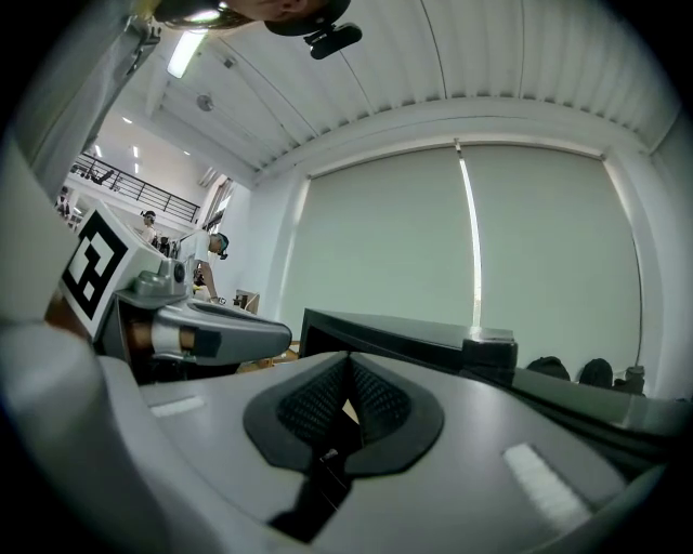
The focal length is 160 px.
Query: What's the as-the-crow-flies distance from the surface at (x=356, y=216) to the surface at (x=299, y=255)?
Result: 0.724 m
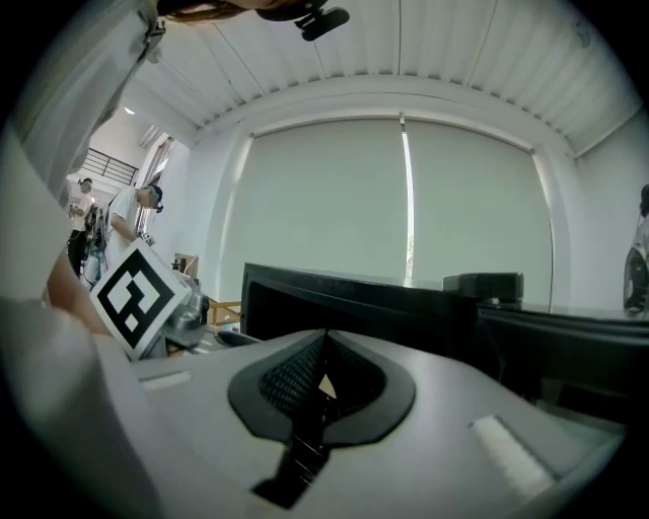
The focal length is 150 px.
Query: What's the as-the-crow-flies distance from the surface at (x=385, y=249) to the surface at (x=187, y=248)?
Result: 1.968 m
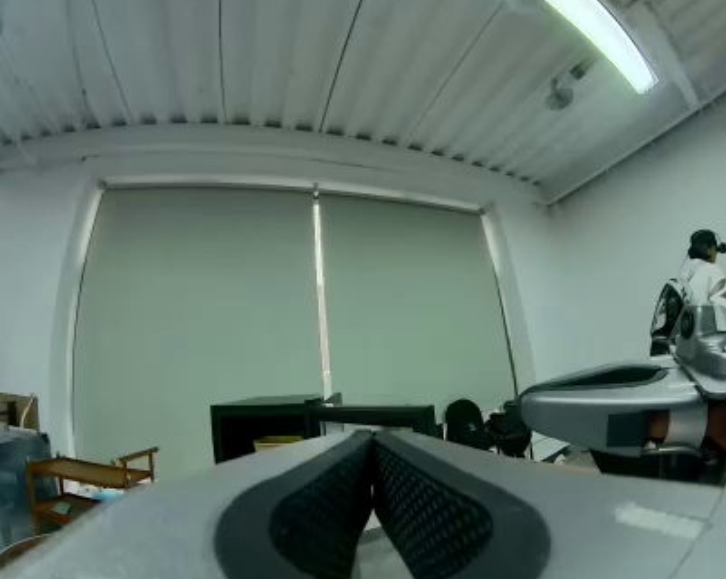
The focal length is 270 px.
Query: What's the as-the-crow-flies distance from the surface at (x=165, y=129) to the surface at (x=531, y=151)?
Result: 3.129 m
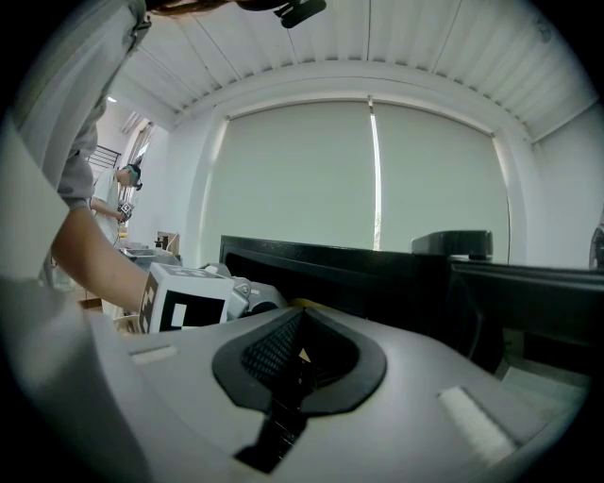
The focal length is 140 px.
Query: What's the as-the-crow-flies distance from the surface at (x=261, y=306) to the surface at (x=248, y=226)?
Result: 1.200 m
